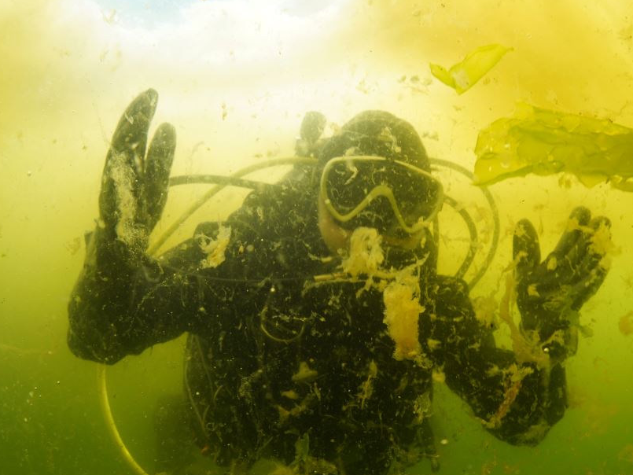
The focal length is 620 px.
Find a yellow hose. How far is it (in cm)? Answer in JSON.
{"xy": [124, 447], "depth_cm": 91.8}
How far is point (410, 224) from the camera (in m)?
0.805
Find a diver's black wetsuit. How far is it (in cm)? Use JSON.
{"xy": [302, 340], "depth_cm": 82.3}
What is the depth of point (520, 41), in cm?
85.4
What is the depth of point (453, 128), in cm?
82.3
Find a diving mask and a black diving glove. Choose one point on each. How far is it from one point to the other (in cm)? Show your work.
Diving mask: at (380, 193), depth ≈ 81.0 cm
Black diving glove: at (134, 178), depth ≈ 86.4 cm
Gap across the image ≈ 34.7 cm
Depth gap = 86.4 − 81.0 = 5.4 cm
Straight-line distance = √(gap across the image² + depth gap²) = √(34.7² + 5.4²) = 35.1 cm
